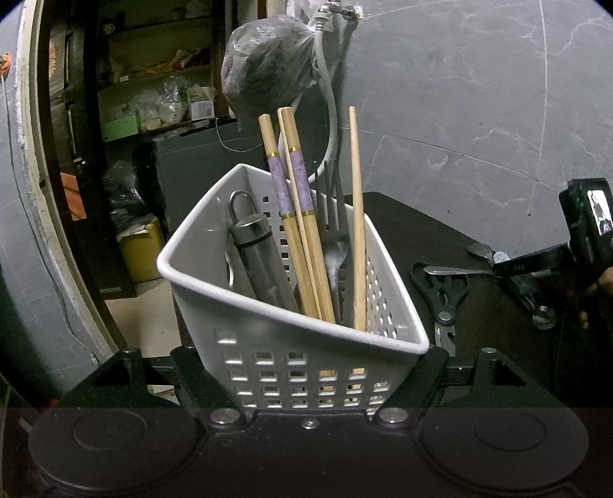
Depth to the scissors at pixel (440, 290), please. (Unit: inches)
12.9 in
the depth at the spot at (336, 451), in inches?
1.9 in
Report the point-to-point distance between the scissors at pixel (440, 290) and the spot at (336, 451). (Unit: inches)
12.6 in
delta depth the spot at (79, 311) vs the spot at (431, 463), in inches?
25.0 in
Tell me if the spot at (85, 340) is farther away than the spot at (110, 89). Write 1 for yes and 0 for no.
0
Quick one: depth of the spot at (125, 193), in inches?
54.5 in
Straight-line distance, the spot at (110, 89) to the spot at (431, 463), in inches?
84.2 in
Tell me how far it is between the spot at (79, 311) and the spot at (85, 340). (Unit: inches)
4.7 in
